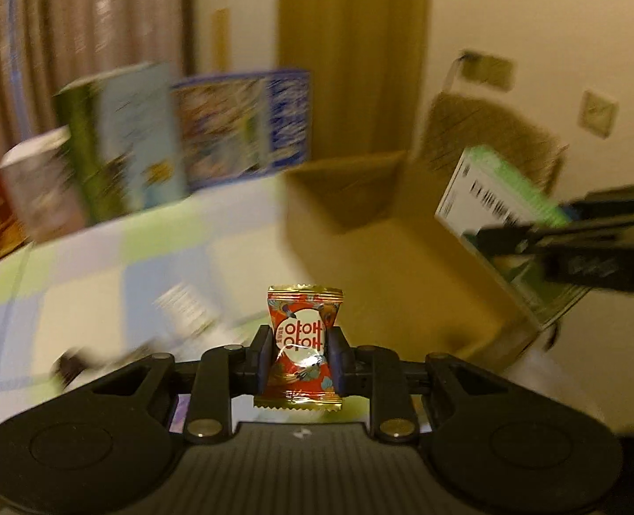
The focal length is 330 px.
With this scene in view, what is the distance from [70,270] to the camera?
0.430 metres

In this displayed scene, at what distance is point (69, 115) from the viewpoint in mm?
384

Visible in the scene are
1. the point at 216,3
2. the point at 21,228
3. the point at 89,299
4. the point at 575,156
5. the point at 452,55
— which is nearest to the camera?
the point at 89,299

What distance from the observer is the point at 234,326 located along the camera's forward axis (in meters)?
0.385

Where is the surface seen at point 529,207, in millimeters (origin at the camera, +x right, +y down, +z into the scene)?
(128, -29, 167)

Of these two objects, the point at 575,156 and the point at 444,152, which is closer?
the point at 575,156

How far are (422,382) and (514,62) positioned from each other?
89.2cm

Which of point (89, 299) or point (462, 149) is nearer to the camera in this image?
point (89, 299)

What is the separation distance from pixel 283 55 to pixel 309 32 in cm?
8.7

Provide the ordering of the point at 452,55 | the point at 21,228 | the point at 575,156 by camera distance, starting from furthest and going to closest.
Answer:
1. the point at 452,55
2. the point at 575,156
3. the point at 21,228

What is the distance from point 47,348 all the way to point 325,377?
0.407 meters

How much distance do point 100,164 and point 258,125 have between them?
1.049ft

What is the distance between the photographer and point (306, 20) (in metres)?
0.616

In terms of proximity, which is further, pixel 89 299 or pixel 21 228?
pixel 21 228

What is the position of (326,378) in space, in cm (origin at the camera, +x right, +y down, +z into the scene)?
(0.4, 4.8, 12.4)

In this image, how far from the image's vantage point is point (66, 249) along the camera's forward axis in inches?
18.46

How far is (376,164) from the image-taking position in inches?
19.15

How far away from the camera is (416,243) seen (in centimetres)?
53.1

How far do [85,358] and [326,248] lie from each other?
0.962 feet

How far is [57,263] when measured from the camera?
0.437 meters

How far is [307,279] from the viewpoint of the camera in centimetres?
43.6

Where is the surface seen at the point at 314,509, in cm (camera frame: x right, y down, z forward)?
(0.0, 4.0, 4.1)

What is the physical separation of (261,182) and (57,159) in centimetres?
42.0
